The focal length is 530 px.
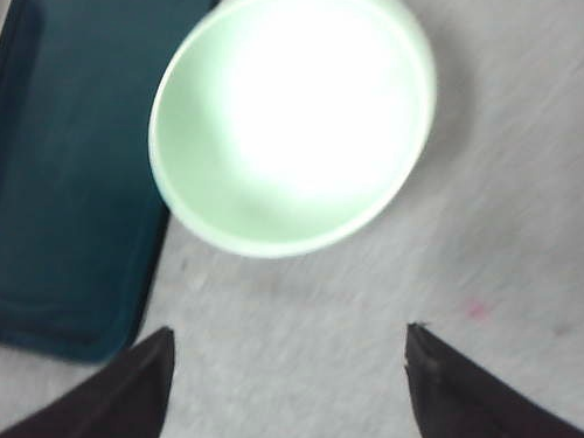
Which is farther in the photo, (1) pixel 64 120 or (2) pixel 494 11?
(1) pixel 64 120

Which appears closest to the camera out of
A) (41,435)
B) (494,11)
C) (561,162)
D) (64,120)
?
(41,435)

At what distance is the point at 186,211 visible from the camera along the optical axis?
0.253 meters

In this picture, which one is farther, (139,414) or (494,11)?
(494,11)

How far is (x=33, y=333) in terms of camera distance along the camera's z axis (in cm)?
31.2

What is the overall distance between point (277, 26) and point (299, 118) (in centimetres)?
5.3

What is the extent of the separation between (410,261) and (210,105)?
141 millimetres

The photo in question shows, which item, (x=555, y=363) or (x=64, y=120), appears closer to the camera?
(x=555, y=363)

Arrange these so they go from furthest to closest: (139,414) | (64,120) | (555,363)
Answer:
(64,120), (555,363), (139,414)

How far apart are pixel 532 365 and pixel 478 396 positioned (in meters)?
0.177

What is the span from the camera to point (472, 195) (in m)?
0.271

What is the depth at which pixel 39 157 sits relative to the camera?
13.64 inches

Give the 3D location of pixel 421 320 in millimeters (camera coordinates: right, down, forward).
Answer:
(64, 50, 263)

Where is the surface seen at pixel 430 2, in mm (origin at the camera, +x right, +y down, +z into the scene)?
(79, -124, 305)

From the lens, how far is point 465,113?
0.283 meters

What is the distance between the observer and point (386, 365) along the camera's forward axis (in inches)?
10.31

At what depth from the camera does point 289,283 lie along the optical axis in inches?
11.26

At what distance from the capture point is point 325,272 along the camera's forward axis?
0.282m

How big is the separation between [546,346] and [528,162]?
0.089 meters

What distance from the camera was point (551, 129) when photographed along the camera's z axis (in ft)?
0.880

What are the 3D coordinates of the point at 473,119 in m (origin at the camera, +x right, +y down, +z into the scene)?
(0.096, -0.053, 0.281)

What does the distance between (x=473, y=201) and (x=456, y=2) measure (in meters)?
0.117

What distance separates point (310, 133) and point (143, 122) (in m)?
0.108
